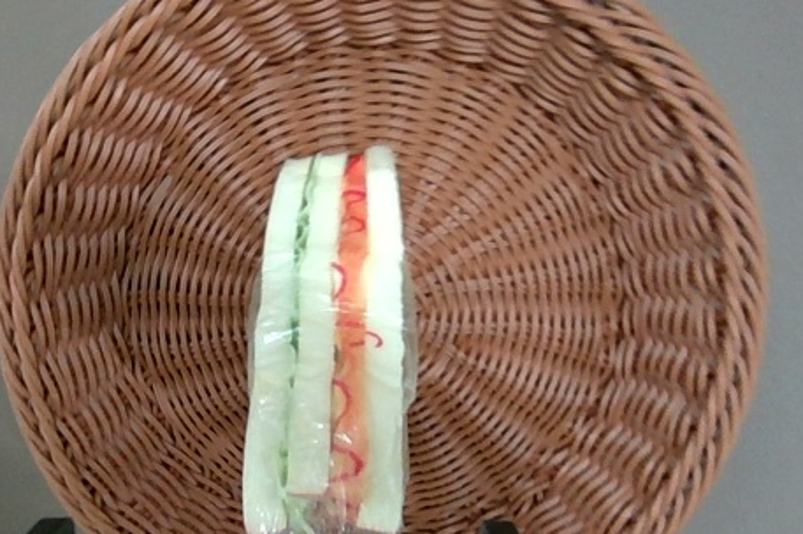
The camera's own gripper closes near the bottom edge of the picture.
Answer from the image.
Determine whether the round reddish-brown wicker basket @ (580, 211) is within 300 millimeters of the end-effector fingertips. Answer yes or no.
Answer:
yes
